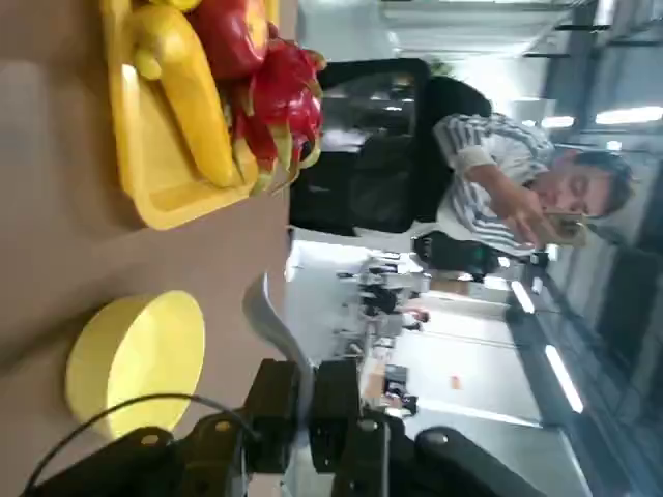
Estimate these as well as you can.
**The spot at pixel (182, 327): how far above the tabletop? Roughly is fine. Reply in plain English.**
Relative to the tabletop, the height of the spot at pixel (182, 327) is 3 centimetres.

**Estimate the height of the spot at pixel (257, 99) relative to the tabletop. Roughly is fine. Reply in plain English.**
The spot at pixel (257, 99) is 6 centimetres above the tabletop.

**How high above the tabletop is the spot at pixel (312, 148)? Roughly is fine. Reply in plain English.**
Measured up from the tabletop, the spot at pixel (312, 148) is at 11 centimetres.

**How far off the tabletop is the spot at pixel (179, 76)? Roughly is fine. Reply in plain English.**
Relative to the tabletop, the height of the spot at pixel (179, 76) is 4 centimetres.

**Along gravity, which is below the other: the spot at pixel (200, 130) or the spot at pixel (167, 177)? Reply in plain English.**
The one that's lower is the spot at pixel (167, 177).

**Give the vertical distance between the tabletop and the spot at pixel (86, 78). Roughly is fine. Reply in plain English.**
Relative to the tabletop, the height of the spot at pixel (86, 78) is 0 centimetres.

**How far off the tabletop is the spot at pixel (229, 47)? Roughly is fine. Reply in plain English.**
Relative to the tabletop, the height of the spot at pixel (229, 47) is 6 centimetres.

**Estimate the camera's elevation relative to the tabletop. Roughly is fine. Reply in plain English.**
The camera is 23 centimetres above the tabletop.

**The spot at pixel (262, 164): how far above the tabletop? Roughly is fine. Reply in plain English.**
Measured up from the tabletop, the spot at pixel (262, 164) is at 6 centimetres.

